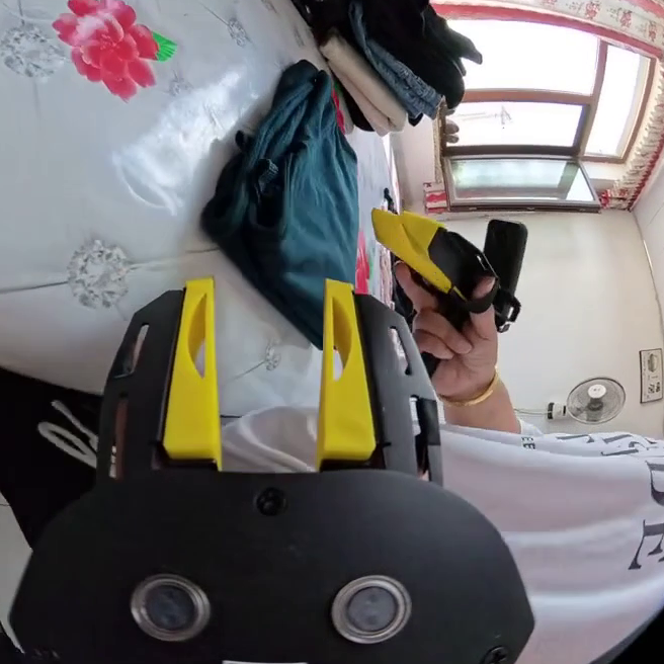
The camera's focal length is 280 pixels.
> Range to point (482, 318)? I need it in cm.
About 22.6 cm from the camera.
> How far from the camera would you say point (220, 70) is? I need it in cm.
14.7 cm, roughly.
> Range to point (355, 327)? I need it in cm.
About 9.9 cm.
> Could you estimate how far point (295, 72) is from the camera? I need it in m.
That's 0.231 m.
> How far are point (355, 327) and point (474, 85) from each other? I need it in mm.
It's about 2413 mm.
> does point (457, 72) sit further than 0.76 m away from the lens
Nope
